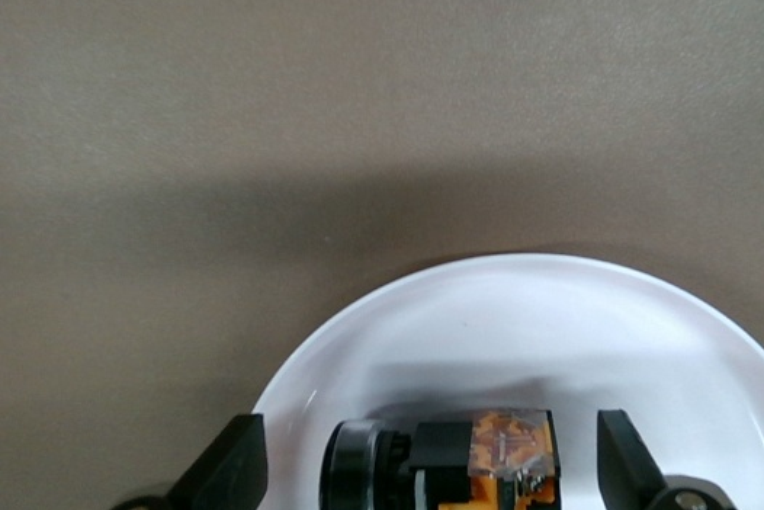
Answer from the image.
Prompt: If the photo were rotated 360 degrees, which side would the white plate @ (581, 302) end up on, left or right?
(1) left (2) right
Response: 2

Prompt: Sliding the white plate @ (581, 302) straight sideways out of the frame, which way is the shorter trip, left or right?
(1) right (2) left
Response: 1

